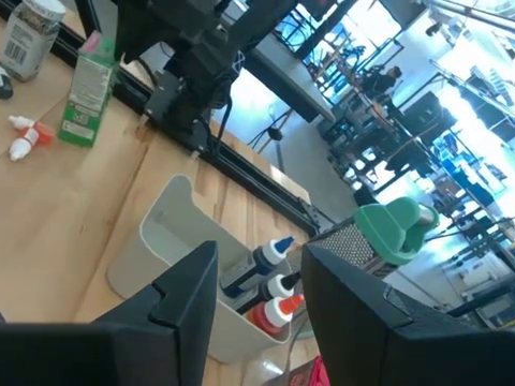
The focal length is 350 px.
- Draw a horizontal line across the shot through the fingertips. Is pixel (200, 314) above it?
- No.
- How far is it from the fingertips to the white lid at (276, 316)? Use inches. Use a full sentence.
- Distance from the claw tips to the white lid at (276, 316) is estimated at 10.2 in.
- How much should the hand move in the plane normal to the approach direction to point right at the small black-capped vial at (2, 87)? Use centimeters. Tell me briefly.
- Move 28.3 cm to the left and 3.2 cm up.
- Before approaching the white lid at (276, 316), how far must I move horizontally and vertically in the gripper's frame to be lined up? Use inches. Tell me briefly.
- Go 1.2 in to the right and 7.0 in down.
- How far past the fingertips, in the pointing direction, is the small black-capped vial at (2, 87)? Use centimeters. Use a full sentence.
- In the gripper's forward direction, the gap from the tips to the small black-capped vial at (2, 87) measures 32.7 cm.
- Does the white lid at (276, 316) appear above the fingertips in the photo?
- No.
